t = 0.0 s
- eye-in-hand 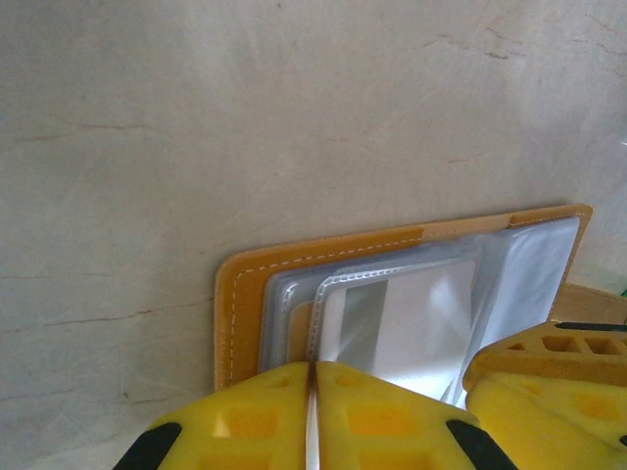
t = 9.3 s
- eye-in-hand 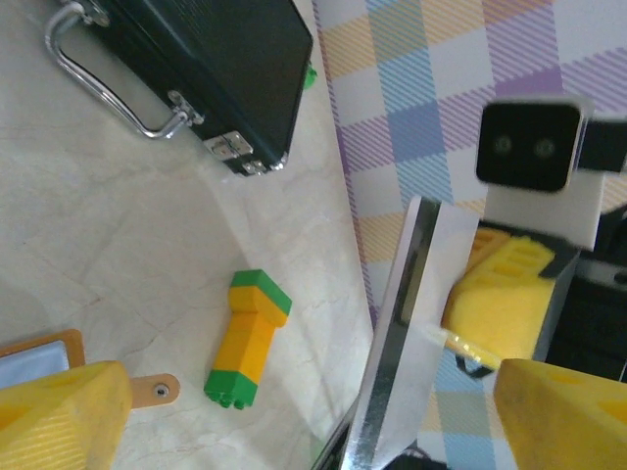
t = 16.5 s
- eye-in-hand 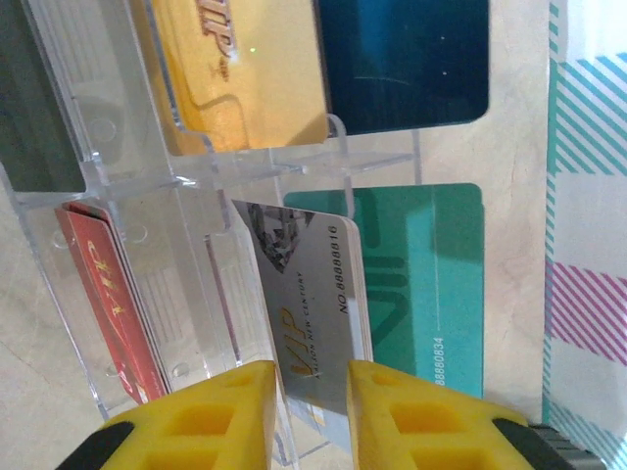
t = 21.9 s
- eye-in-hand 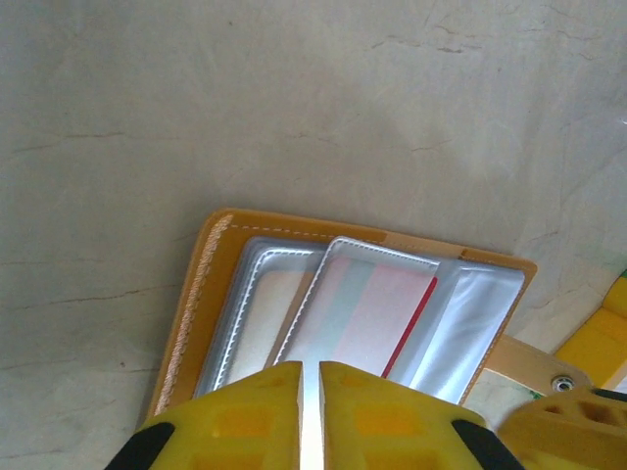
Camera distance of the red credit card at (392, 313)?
About 12.8 cm
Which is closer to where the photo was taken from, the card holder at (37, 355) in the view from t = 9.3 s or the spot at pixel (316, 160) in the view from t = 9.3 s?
The card holder at (37, 355) in the view from t = 9.3 s
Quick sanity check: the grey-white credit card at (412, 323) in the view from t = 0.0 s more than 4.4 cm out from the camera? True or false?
True
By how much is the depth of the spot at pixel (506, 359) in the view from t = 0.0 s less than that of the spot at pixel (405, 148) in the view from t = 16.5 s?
10.5 cm
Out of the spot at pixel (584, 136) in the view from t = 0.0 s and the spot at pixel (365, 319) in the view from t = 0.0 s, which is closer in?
The spot at pixel (365, 319) in the view from t = 0.0 s
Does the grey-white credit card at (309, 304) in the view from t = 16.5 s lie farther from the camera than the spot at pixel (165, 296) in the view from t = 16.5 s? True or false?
False
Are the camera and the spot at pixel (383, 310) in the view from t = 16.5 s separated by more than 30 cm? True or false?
False
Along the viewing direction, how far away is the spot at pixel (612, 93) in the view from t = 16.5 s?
About 26.7 cm
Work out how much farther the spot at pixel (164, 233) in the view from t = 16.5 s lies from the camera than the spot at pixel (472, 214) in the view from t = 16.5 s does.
About 7.0 cm
